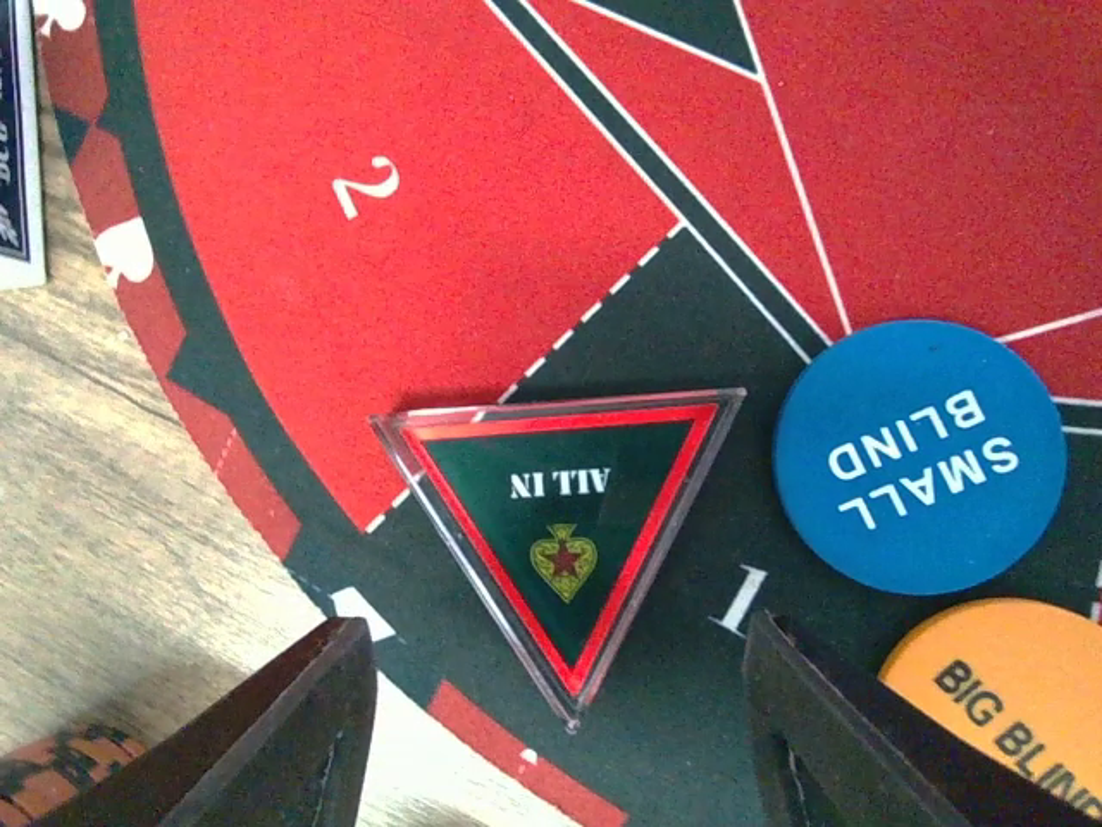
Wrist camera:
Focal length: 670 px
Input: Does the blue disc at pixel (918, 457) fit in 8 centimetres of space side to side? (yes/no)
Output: yes
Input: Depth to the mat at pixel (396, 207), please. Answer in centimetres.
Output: 13.7 centimetres
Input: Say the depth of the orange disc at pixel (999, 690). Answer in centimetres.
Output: 11.5 centimetres
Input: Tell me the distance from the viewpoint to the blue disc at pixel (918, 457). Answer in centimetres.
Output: 11.7 centimetres
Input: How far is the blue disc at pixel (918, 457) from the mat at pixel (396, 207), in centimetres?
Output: 11.0 centimetres
